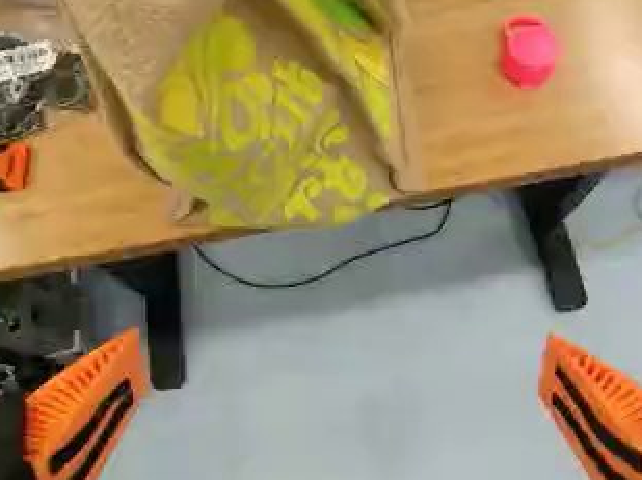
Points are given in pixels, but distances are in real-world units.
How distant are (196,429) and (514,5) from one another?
37.40 inches

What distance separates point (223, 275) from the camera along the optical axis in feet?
3.854

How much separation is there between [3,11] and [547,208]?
3.308 feet

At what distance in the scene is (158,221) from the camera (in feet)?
1.438

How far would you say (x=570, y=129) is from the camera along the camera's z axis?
1.468 feet

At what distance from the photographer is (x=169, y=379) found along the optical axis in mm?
1060

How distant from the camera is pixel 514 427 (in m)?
1.002

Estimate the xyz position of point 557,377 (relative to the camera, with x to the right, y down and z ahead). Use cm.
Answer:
(8.0, 4.7, 16.5)

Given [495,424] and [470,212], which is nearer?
[495,424]

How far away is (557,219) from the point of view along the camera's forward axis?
1.061m

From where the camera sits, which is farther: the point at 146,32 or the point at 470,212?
the point at 470,212

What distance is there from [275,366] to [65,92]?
744mm

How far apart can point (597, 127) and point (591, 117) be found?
0.012 meters

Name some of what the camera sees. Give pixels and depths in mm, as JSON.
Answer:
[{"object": "bag", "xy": [283, 88], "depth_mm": 275}, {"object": "wooden table", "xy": [613, 121], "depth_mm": 448}]

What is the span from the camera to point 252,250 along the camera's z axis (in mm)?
1199

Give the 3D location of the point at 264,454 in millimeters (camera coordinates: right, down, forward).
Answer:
(-115, 436, 1011)

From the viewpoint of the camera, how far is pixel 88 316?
1067mm
